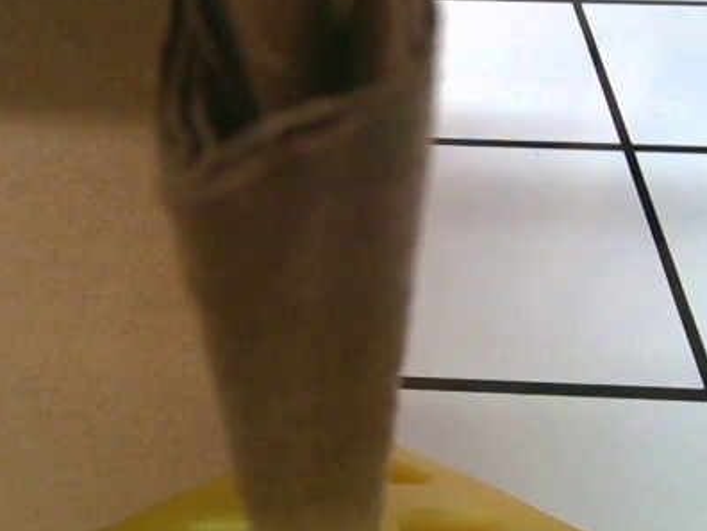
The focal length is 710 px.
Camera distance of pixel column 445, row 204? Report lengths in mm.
Roughly 240 millimetres

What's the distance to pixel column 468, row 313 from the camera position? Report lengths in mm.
Roughly 213 millimetres

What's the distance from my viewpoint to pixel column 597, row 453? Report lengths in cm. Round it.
Roughly 19 centimetres

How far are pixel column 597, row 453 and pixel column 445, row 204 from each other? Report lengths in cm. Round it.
Roughly 9 centimetres

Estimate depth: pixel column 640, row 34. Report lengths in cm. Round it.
Roughly 31 centimetres

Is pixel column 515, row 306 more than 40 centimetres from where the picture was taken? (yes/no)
No

